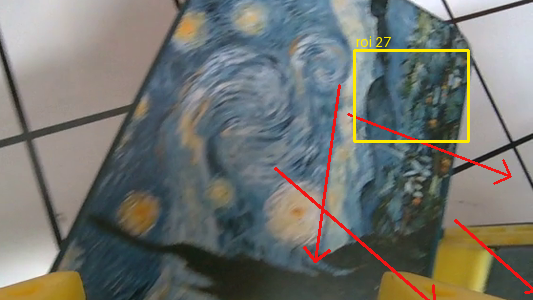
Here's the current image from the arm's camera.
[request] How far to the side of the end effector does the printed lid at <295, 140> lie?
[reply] right: 0.024 metres
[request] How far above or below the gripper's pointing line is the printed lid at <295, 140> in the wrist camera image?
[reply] up: 0.013 metres
